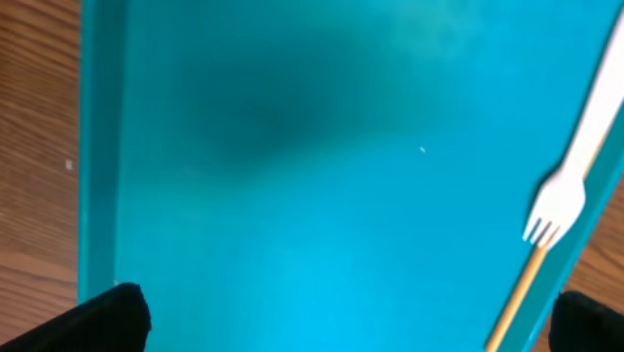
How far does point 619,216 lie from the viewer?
267 millimetres

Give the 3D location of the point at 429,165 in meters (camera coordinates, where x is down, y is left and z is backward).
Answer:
(-0.006, -0.071, -0.250)

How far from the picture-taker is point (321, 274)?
0.932 ft

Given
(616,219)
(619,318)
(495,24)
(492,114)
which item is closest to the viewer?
(619,318)

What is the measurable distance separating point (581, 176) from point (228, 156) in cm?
21.0

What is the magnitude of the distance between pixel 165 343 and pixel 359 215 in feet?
0.54

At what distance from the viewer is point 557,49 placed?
22.0 cm

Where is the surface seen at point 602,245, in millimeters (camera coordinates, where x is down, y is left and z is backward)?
(48, -200, -276)

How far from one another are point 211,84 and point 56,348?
7.04 inches

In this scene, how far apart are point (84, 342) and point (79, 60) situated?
0.642ft

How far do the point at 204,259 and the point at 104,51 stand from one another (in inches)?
5.33

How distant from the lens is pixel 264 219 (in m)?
0.27

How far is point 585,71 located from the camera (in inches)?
8.82

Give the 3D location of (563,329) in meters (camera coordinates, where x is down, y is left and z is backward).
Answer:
(0.033, -0.054, -0.088)

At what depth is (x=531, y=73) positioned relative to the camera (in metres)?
0.23

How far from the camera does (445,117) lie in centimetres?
23.8

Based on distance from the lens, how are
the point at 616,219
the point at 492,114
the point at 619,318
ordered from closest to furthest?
1. the point at 619,318
2. the point at 492,114
3. the point at 616,219

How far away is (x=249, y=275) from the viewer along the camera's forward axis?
0.28 meters

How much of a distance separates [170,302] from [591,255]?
289mm

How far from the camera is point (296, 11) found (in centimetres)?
21.6

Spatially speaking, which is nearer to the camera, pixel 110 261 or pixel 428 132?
pixel 428 132

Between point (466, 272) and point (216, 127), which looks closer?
point (216, 127)

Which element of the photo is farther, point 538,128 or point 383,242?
point 383,242
